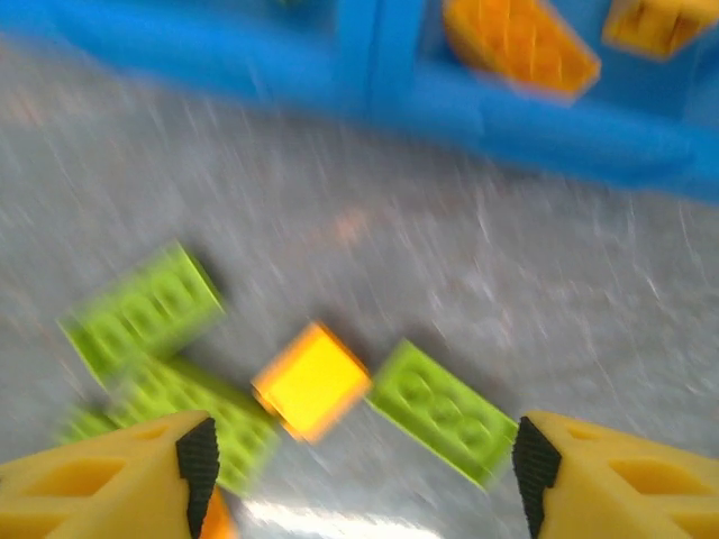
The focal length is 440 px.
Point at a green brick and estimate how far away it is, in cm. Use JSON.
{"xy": [440, 410], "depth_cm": 19.5}
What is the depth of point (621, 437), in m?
0.077
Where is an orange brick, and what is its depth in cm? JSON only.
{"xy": [311, 380], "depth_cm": 18.7}
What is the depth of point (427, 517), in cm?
20.1
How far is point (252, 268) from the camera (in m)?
0.204
